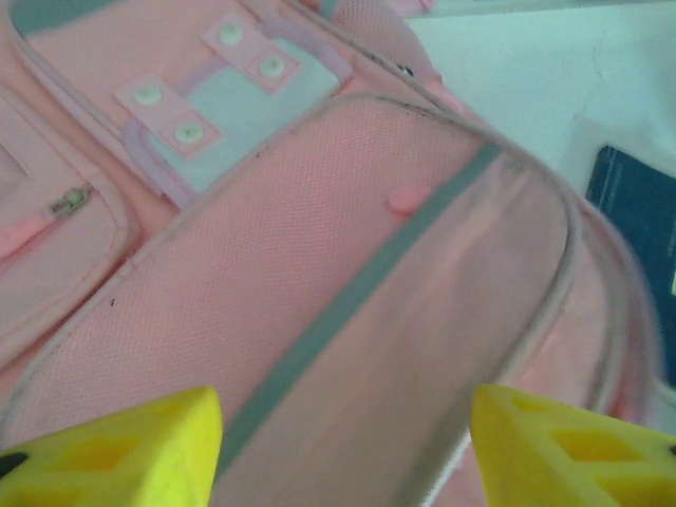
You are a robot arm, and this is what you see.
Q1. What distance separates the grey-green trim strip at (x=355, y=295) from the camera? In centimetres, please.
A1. 21.0

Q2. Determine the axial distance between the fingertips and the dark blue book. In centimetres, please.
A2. 27.1

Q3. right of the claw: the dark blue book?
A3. Yep.

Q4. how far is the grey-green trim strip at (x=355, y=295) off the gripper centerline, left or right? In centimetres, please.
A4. 0.6 right

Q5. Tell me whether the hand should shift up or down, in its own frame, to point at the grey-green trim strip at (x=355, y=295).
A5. down

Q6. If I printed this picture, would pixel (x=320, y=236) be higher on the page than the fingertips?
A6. Yep.

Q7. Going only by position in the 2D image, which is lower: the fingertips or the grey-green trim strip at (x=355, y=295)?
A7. The fingertips.

